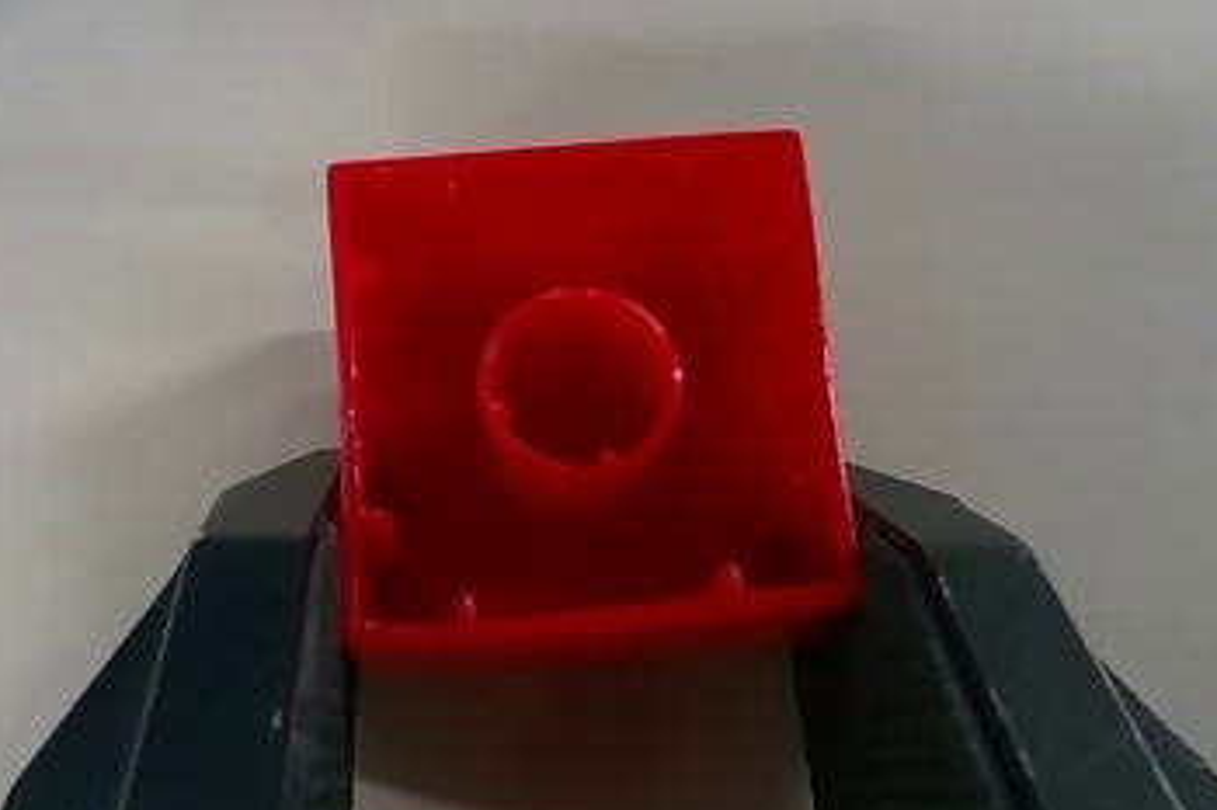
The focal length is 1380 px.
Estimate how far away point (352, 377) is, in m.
0.094
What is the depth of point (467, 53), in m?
0.119
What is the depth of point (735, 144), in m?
0.094
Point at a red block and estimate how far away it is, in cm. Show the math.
Pixel: (582, 394)
Edge pixels: (343, 419), (829, 383)
Apparent size = sqrt((829 - 343)**2 + (419 - 383)**2) = 487 px
Actual size ~ 3.2 cm
Distance from the camera = focal length * actual size / apparent size = 1380 * 3.2 / 487 = 9.1 cm
